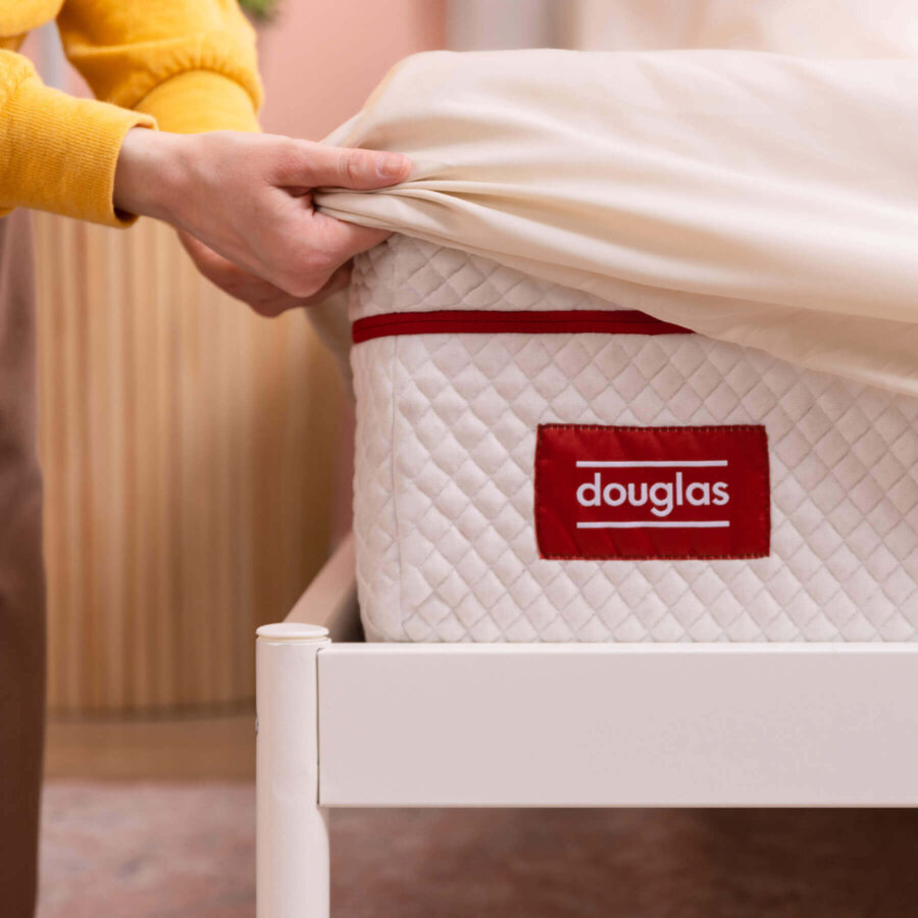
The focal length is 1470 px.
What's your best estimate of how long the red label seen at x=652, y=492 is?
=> 13.1 centimeters or so.
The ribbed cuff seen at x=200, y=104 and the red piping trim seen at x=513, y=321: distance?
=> Straight line: 36.3 centimeters.
